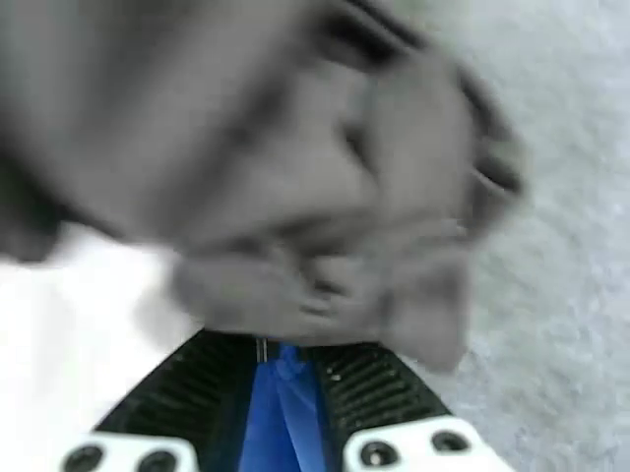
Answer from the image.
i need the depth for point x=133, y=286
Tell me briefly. Looks like 122 millimeters.
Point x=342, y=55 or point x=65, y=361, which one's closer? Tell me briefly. Point x=342, y=55.
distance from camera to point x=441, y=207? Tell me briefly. Around 110 millimeters.
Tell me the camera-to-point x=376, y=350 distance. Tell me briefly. The depth is 104 millimeters.
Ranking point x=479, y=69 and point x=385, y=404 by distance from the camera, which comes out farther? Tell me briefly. I'd go with point x=479, y=69.
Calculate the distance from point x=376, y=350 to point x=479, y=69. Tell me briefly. Around 72 millimeters.
